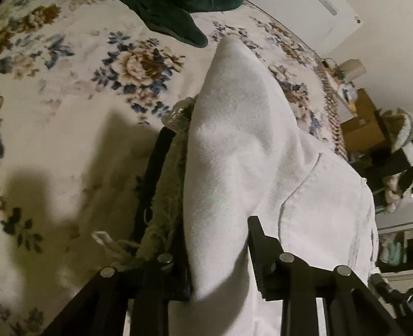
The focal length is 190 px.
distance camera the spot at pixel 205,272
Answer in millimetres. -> 84
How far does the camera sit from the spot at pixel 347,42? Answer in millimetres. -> 908
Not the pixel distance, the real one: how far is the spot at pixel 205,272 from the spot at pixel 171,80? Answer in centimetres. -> 37.7
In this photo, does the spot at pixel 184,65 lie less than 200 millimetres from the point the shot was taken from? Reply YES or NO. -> NO
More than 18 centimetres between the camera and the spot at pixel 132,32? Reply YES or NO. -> YES
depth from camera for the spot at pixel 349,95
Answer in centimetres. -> 119.0
